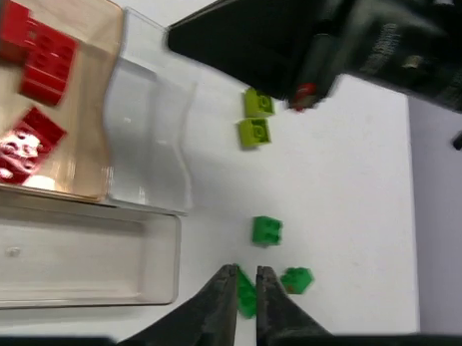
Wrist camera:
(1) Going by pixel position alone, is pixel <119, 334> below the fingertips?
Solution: yep
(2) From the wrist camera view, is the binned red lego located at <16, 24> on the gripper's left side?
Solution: yep
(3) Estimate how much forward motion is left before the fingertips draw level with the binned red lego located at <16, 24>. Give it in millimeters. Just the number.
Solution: 212
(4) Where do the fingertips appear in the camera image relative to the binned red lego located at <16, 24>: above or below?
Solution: below
